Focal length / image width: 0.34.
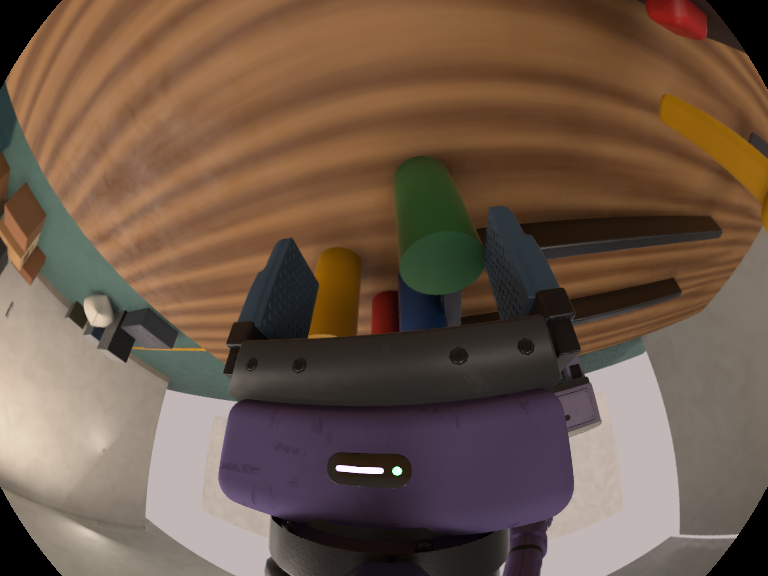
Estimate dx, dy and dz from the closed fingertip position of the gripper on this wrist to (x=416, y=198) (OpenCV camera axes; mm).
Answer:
(15, -33, 16)

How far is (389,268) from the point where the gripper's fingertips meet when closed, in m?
0.153

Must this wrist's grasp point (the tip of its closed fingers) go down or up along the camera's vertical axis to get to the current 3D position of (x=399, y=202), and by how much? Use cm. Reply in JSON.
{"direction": "up", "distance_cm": 3.5}

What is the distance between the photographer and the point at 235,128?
0.156 m

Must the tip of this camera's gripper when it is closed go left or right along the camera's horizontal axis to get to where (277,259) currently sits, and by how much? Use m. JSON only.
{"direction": "left", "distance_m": 0.054}

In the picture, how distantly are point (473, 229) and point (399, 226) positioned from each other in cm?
4.3

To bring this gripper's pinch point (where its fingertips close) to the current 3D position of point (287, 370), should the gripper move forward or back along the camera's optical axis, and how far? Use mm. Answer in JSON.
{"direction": "back", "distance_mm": 62}

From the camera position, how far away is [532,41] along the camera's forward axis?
0.101m

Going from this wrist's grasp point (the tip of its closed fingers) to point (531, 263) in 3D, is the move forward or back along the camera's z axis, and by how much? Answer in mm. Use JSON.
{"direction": "back", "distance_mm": 49}

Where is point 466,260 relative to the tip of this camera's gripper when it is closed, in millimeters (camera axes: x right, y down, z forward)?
(40, 5, 4)

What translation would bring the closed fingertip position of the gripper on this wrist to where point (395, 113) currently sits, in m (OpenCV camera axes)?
(0.004, -0.105, 0.027)

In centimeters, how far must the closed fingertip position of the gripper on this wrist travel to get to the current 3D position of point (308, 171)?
11.9

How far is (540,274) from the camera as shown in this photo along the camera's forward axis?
7.7 centimetres

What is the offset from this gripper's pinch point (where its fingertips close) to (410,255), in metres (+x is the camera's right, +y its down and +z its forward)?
(0.009, 0.003, 0.001)

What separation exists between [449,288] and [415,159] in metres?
0.104

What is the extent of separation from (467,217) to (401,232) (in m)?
0.038

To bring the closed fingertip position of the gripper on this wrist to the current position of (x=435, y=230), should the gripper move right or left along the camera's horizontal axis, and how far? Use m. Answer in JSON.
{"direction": "right", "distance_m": 0.020}

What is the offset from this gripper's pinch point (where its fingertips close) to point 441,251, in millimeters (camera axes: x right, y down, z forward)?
(25, 1, -1)

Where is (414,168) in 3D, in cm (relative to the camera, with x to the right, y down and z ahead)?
(2.2, -8.5, 17.1)

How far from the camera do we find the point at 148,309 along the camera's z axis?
1.717 metres
